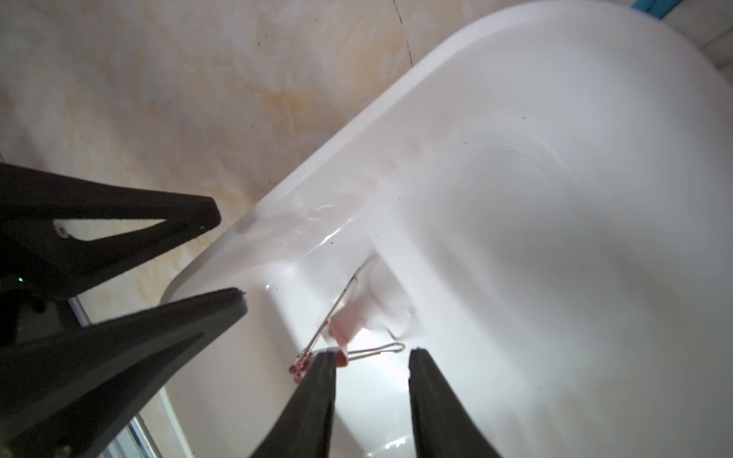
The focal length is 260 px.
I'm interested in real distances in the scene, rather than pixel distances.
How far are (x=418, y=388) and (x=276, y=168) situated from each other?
0.157 meters

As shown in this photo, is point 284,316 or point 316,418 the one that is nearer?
point 316,418

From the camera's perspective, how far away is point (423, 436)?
0.071 m

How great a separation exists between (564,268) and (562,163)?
4.9 centimetres

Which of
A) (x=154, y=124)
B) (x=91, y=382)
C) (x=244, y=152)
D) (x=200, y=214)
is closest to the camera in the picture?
(x=91, y=382)

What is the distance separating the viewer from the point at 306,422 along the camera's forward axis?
67 mm

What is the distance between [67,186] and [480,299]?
184 millimetres

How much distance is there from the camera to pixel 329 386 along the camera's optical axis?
9.3 cm

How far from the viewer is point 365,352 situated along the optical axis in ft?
0.550

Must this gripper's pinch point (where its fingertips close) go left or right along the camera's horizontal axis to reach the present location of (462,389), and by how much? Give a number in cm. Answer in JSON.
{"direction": "right", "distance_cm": 5.5}

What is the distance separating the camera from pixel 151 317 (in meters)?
0.079

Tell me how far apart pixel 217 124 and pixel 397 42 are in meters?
0.144

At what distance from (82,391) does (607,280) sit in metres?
0.202

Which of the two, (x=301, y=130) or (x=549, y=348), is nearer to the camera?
(x=549, y=348)

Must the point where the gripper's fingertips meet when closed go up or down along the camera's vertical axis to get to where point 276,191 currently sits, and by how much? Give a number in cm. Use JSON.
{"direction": "up", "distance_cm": 6.4}

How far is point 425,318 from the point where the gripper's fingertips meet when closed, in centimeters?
6.8

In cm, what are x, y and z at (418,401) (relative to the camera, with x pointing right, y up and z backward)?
(1.5, -5.0, -7.8)

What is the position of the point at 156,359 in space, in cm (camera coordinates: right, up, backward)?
(-7.8, -4.6, -9.4)

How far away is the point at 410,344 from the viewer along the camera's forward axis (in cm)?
15.8

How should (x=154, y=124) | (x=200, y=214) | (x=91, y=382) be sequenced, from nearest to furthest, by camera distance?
(x=91, y=382) → (x=200, y=214) → (x=154, y=124)

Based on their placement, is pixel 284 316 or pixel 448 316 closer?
pixel 448 316

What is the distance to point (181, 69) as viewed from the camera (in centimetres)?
20.5

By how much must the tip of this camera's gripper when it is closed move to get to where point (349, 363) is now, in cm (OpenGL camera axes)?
(-1.3, -3.5, -7.6)

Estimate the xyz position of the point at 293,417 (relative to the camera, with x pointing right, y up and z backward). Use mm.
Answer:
(-20, -46, -67)

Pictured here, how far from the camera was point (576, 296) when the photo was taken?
13.0 cm

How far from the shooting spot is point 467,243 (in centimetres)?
14.4

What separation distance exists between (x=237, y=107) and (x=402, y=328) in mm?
187
